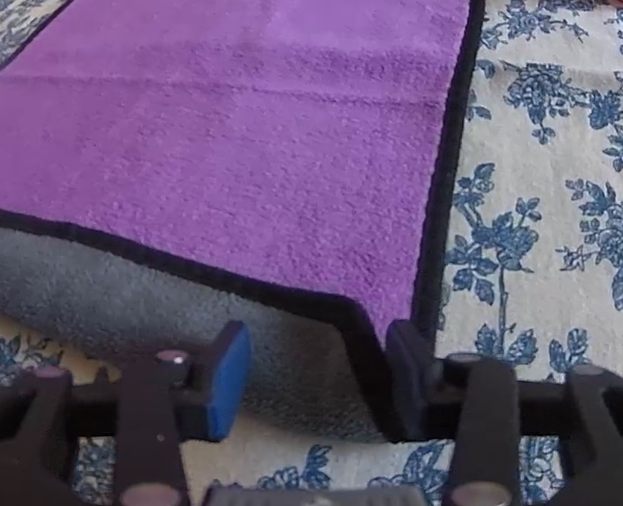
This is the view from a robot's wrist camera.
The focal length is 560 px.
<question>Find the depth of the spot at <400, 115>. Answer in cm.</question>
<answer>Around 23.8 cm</answer>
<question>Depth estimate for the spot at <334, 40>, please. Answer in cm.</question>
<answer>Around 27.4 cm</answer>
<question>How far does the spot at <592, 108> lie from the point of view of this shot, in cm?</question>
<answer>Around 23.1 cm</answer>
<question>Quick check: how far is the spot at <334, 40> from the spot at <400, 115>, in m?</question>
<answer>Around 0.066 m</answer>
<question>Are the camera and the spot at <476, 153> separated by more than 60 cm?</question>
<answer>No</answer>
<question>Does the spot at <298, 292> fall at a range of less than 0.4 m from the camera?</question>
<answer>Yes</answer>
